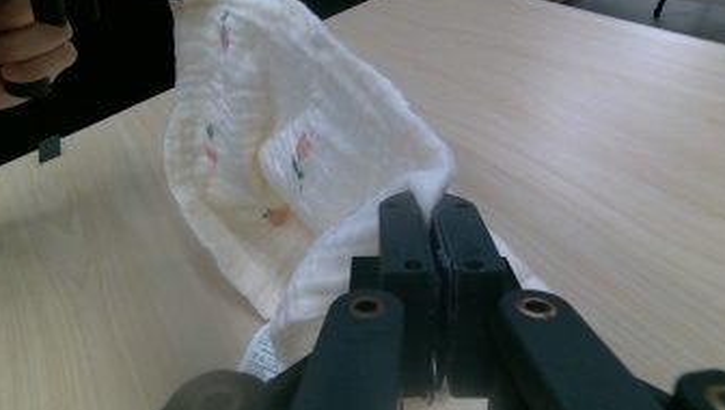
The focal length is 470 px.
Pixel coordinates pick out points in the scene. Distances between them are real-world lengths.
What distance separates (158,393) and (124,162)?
10.18 inches

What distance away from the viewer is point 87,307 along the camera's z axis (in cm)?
31.6

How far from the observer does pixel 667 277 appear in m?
0.245

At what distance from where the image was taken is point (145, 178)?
415 millimetres

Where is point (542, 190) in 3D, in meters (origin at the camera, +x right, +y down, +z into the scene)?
(0.121, -0.009, 0.308)

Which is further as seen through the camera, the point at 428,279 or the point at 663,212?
the point at 663,212

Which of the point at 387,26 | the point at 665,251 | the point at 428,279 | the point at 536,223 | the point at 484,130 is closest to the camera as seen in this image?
the point at 428,279

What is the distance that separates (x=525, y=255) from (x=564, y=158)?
0.310 ft

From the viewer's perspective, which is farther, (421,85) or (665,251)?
(421,85)

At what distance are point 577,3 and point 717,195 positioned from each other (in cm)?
193.3

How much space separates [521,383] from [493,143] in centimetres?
31.3

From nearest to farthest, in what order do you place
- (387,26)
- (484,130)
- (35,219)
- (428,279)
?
(428,279)
(484,130)
(35,219)
(387,26)

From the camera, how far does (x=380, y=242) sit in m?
0.089

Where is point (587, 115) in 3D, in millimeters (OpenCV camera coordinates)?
(176, -70, 357)

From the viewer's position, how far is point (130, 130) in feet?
1.591

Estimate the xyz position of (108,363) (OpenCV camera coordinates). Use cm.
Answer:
(-14.9, 9.3, 27.9)

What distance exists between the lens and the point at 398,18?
0.560m

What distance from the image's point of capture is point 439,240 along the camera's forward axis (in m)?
0.090

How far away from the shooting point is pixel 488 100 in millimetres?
398

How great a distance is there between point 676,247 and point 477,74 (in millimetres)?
237

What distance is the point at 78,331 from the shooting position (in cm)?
30.2

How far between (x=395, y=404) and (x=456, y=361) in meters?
0.030

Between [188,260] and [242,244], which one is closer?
[242,244]
